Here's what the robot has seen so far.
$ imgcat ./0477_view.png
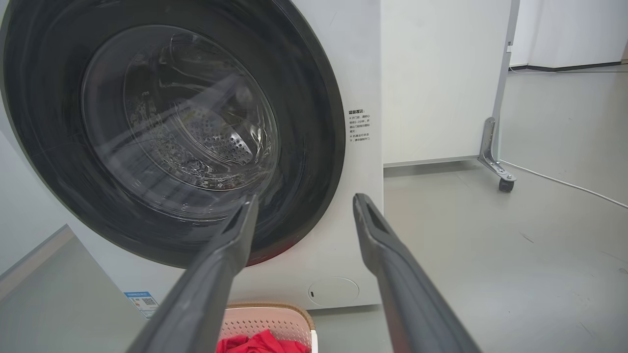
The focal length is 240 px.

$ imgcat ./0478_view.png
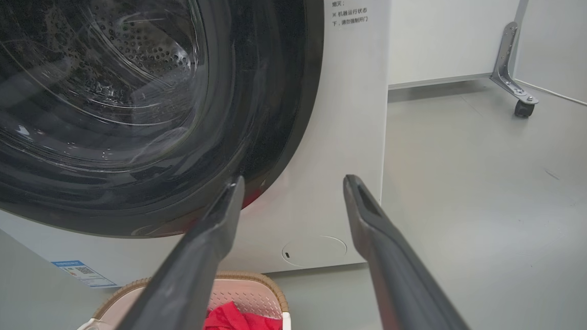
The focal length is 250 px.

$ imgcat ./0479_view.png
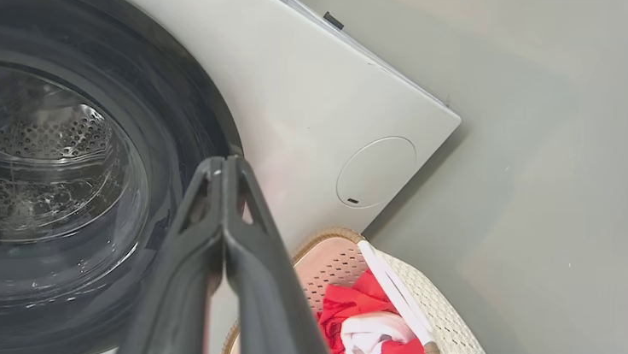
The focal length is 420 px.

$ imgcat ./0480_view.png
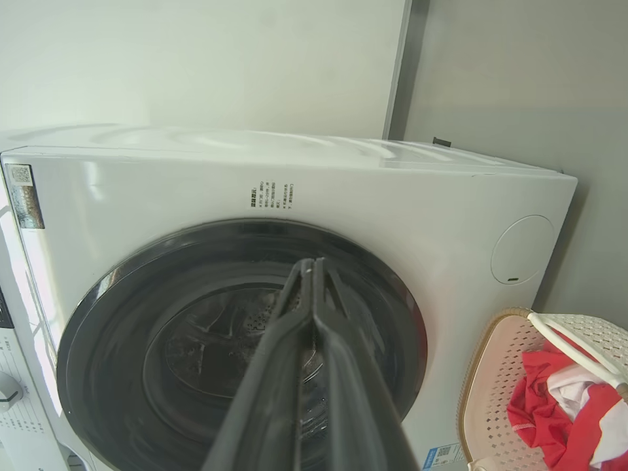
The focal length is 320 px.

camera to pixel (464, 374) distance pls 51.5 cm
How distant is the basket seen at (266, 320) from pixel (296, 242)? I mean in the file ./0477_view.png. 18.0 cm
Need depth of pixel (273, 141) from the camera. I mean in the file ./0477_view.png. 37.0 cm
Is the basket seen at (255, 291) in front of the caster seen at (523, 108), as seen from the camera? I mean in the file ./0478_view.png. yes
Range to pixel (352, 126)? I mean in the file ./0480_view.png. 97.0 cm
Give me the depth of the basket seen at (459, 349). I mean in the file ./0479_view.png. 40.2 cm
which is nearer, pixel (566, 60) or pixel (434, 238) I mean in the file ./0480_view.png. pixel (434, 238)
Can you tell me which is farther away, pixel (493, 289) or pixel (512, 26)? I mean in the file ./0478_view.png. pixel (512, 26)
